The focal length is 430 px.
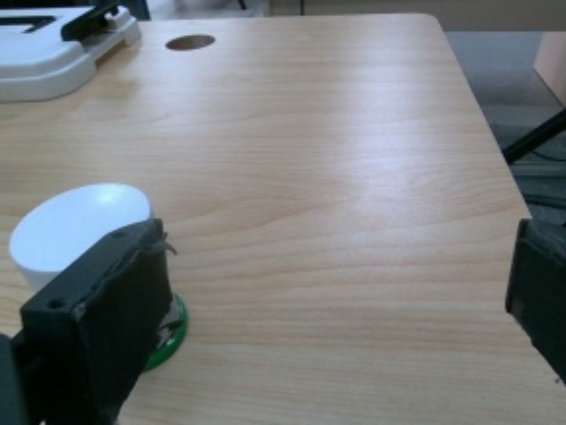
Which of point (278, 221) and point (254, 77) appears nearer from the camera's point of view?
point (278, 221)

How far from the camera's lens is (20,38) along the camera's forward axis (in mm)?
381

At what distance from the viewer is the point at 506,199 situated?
20.4 centimetres

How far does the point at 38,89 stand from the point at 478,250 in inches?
13.15

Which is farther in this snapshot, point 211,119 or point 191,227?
point 211,119

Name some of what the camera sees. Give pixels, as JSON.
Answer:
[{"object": "container", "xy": [91, 241]}]

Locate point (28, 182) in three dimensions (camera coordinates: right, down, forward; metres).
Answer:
(-0.145, -0.017, 0.251)

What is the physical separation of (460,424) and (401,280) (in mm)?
58

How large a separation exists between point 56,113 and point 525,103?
1.488 metres

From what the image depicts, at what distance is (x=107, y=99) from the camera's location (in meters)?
0.337

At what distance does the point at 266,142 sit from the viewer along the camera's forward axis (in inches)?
10.44

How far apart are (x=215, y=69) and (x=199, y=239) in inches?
8.71

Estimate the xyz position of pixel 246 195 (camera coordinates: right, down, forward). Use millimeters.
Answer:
(-18, -9, 222)

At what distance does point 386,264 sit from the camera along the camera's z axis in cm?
17.6

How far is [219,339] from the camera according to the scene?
15.4 cm

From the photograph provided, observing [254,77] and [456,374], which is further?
[254,77]

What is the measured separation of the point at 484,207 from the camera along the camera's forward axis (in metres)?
0.200

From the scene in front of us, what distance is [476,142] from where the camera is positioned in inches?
9.72
